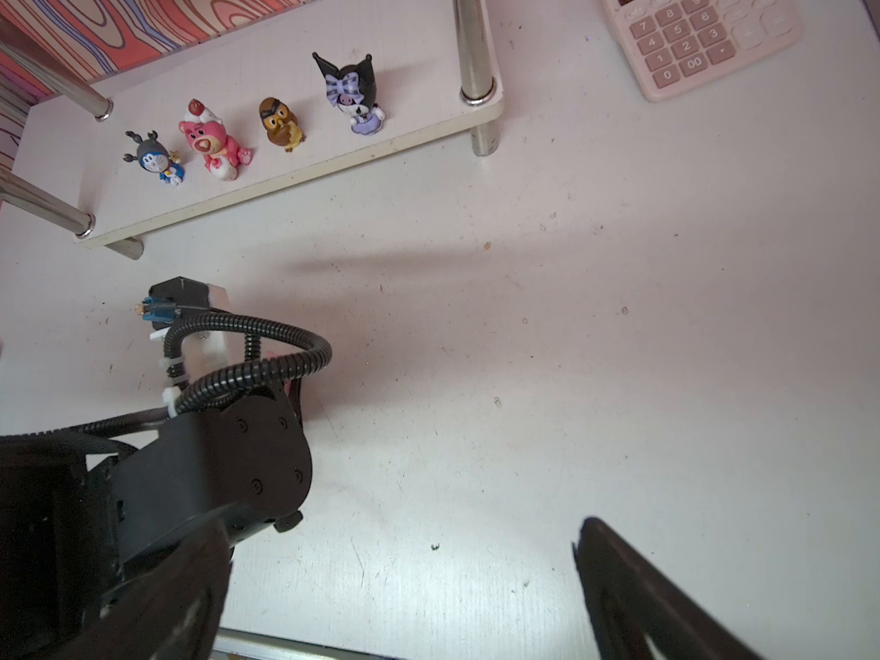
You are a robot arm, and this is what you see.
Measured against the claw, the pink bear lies left.
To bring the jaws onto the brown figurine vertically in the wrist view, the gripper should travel 10cm up.
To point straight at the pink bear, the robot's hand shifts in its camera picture up.
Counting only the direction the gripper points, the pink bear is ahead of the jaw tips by 32cm.
